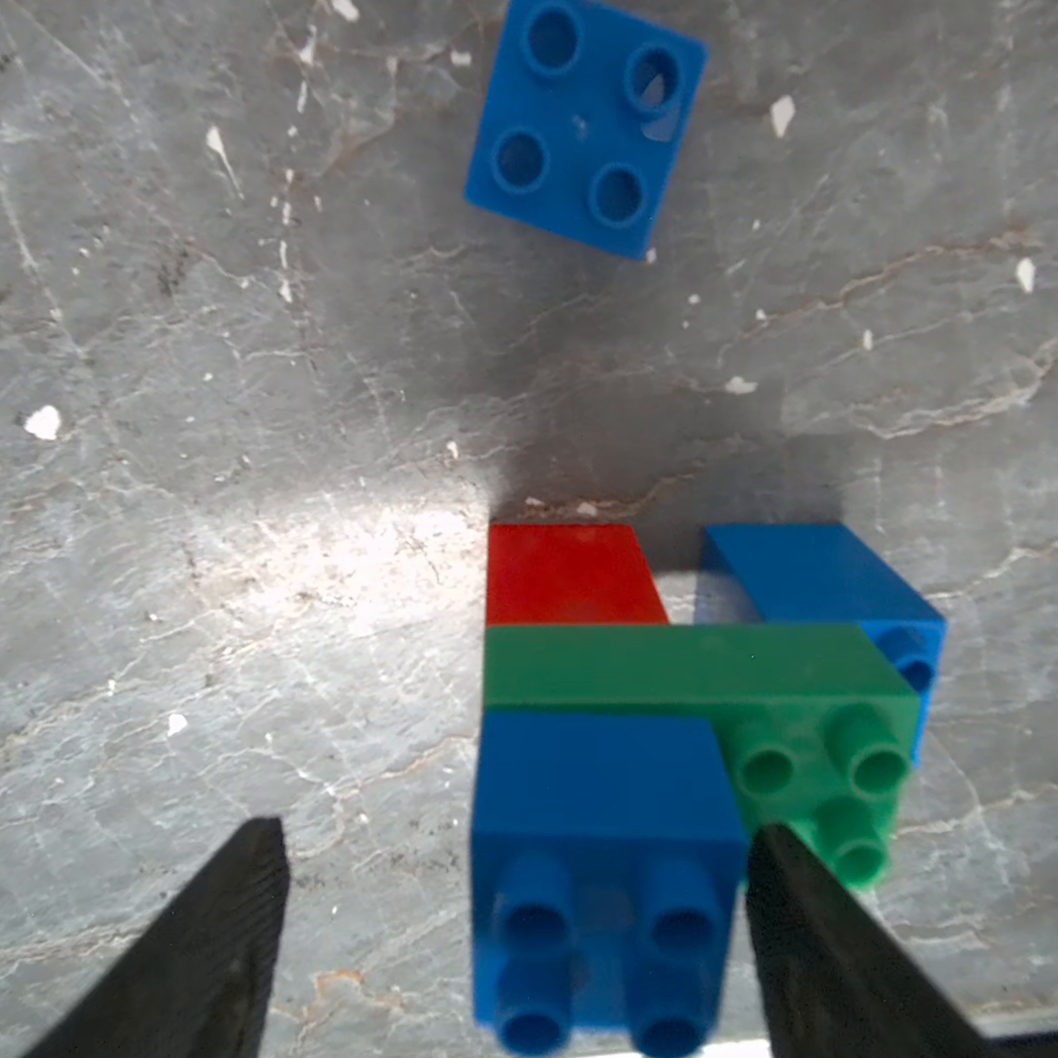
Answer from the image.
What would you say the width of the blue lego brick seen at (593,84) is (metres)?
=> 0.031m.
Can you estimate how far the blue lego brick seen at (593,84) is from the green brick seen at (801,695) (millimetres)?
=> 90mm.
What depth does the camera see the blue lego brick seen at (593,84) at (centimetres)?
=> 10.5cm.
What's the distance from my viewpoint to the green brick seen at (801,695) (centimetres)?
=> 9.4cm.
